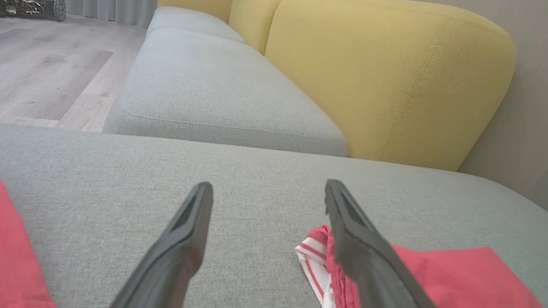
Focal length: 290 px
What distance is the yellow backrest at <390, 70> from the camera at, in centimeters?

68.9 cm

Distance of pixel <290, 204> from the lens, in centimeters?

33.2 cm

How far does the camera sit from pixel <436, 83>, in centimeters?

63.5 cm

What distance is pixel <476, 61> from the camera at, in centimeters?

63.2 cm

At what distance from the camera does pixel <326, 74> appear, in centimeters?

95.3 cm

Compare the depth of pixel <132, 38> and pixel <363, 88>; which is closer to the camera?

pixel <363, 88>

